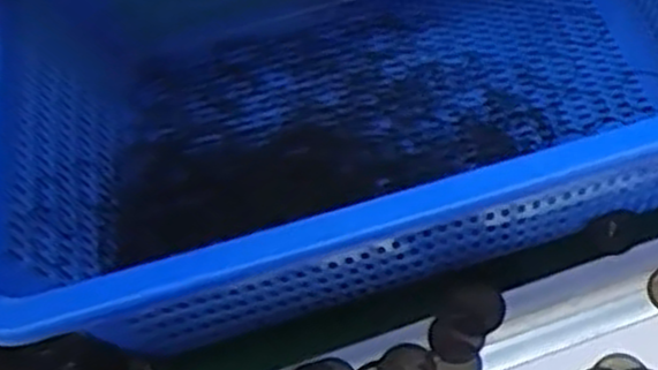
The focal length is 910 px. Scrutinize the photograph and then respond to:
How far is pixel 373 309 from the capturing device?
0.458 m

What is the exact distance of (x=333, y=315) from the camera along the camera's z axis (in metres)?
0.458

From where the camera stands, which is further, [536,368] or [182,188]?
[182,188]

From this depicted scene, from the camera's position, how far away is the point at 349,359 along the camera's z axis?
0.451 m

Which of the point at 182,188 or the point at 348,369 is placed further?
the point at 182,188

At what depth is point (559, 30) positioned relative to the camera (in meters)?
0.548

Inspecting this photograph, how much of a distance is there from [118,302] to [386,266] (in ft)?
0.406

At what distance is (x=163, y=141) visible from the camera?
54.5 cm

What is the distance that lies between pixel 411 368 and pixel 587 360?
3.26 inches

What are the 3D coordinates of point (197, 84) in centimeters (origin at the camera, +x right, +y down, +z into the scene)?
(-7.9, -6.2, 57.1)

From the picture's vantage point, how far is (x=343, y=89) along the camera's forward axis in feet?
1.813

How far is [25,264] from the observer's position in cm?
41.3

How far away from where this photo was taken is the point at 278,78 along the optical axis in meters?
0.571

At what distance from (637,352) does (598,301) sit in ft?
0.105

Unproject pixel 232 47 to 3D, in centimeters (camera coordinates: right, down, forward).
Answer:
(-6.0, -8.7, 58.4)

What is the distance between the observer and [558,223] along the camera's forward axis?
0.432 metres

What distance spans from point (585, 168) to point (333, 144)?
0.193 m

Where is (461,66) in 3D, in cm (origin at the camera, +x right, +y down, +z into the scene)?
(8.0, -7.2, 54.7)

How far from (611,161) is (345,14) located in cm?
26.9

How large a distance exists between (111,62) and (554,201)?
29.6 centimetres
